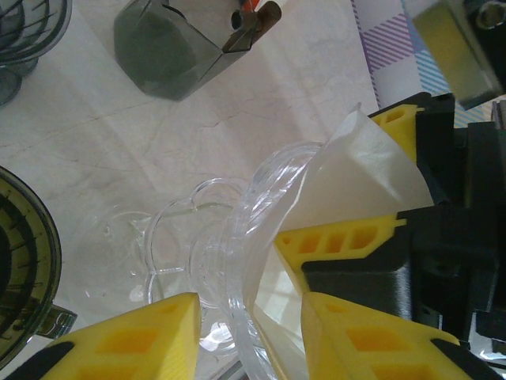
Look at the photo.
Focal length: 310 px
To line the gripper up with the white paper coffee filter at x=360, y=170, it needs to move 4.5 cm to the right.
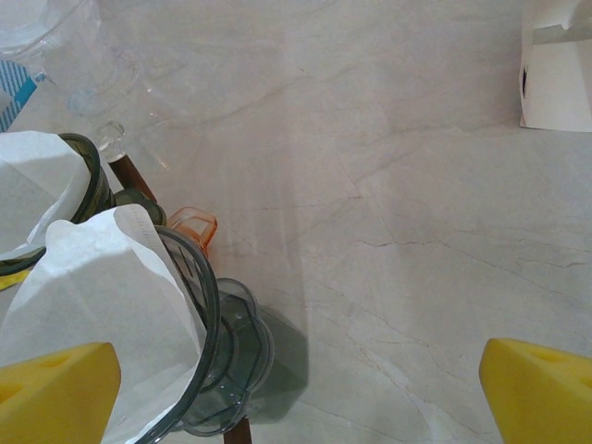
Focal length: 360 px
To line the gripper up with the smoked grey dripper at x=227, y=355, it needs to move 4.1 cm to the left.
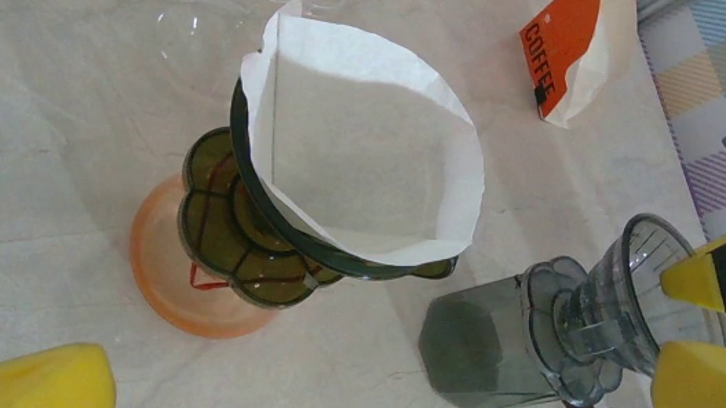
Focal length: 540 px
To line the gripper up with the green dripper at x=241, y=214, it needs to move 6.4 cm to the left.
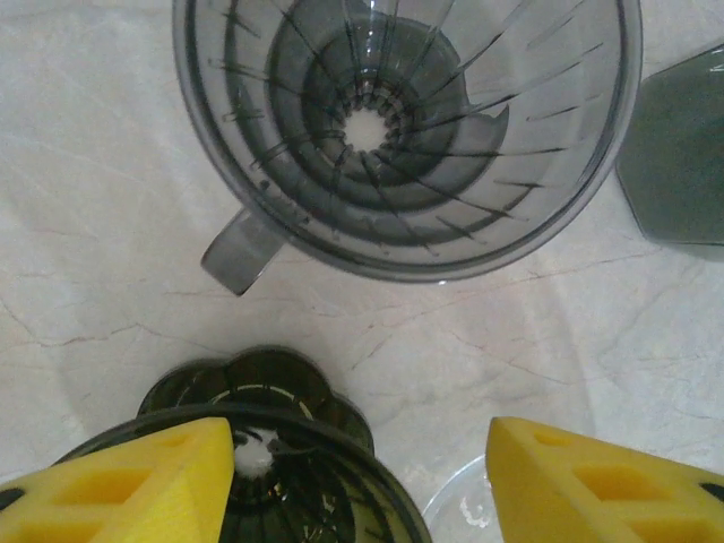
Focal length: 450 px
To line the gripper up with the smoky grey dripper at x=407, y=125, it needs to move 1.9 cm to the right.
